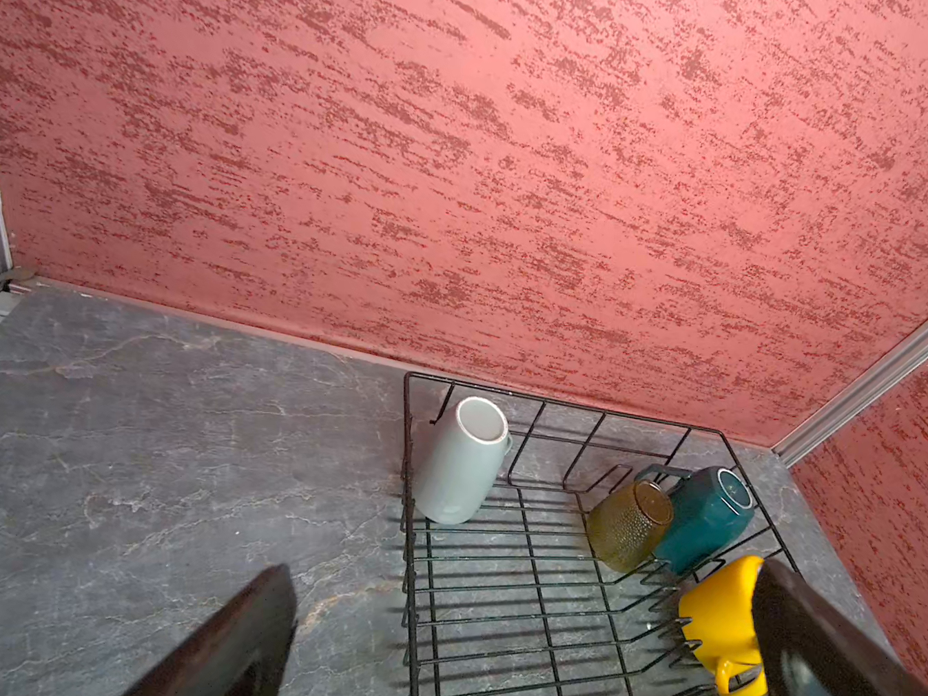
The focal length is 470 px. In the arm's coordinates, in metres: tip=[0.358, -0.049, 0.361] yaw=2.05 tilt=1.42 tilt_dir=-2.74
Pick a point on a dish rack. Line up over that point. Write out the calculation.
Dish rack: pixel (548, 649)
Where the gripper would land: below the picture
Offset right in the picture ≈ 0.203 m
Offset up in the picture ≈ 0.138 m
Picture right, in the arm's axes = (cos(yaw), sin(yaw)) = (cos(2.05), sin(2.05)) = (-0.461, 0.887)
Picture up, in the arm's axes = (-sin(yaw), cos(yaw)) = (-0.887, -0.461)
Move = offset right × picture right + offset up × picture up = 0.203 × (-0.461, 0.887) + 0.138 × (-0.887, -0.461) = (-0.216, 0.116) m
Target = tip + move = (0.358, -0.049) + (-0.216, 0.116) = (0.142, 0.067) m
Length of the move = √((-0.216)² + 0.116²) = 0.245 m
Lined up to begin with (within 0.02 m)? 0.245 ≥ 0.02, so no
